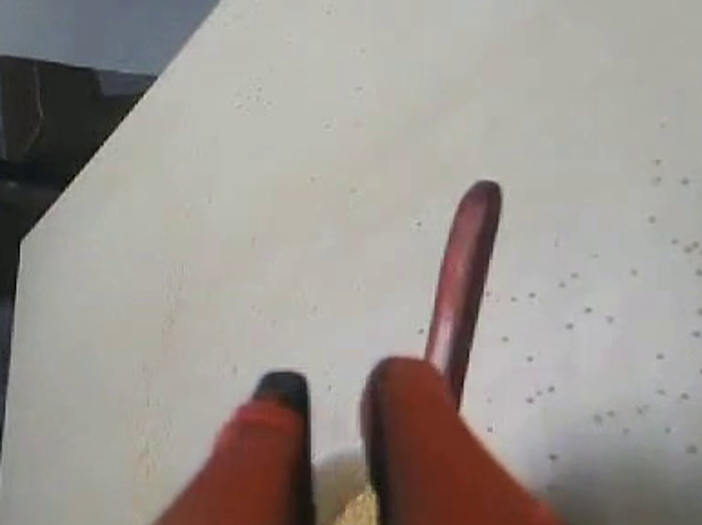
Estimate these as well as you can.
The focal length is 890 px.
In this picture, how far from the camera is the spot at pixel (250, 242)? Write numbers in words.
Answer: forty-six centimetres
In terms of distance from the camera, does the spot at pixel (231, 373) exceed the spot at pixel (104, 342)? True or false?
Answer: false
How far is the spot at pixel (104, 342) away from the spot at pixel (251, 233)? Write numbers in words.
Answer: twenty-four centimetres
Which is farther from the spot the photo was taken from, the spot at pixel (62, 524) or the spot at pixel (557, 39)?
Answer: the spot at pixel (62, 524)
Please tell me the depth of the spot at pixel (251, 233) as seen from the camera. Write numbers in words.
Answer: forty-six centimetres
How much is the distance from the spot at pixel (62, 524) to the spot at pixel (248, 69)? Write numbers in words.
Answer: thirty-nine centimetres
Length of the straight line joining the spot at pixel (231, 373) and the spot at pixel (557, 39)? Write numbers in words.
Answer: twenty-five centimetres
